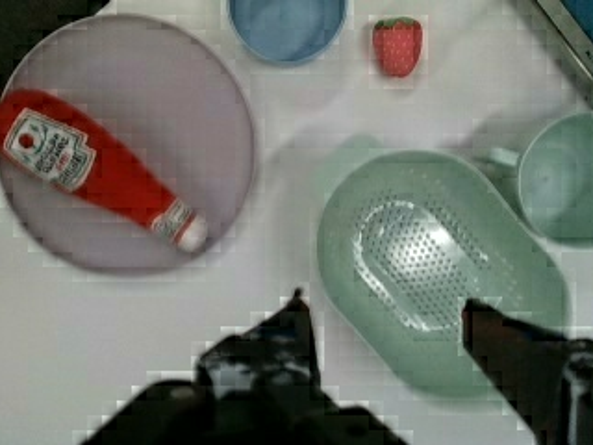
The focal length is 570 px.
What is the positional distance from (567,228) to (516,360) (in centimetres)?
43.4

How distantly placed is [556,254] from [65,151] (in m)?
0.480

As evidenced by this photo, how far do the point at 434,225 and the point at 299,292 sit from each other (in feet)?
0.476

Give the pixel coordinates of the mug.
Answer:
(588, 175)

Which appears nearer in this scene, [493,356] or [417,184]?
[493,356]

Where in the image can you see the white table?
[65,353]

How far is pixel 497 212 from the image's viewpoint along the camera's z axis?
515 mm

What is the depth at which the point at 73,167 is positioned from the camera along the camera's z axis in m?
0.496

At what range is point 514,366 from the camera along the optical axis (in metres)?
0.153

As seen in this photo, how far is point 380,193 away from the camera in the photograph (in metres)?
0.537

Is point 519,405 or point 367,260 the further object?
point 367,260

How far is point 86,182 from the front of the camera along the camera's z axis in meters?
0.501

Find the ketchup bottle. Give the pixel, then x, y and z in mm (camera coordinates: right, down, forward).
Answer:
[93, 167], at (-179, -48, 500)

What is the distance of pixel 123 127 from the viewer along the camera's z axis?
1.788ft

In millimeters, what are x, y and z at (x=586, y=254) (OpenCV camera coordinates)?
(292, 33, 586)

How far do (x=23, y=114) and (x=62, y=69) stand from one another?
5.9 cm

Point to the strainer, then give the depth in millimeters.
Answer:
[436, 269], 545 millimeters

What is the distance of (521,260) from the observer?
1.698 feet

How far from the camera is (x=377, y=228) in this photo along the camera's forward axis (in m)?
0.543

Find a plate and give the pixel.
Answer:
[186, 84]

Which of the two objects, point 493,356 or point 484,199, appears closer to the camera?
point 493,356

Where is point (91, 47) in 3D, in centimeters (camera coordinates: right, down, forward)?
(-18.8, -16.1, 51.9)
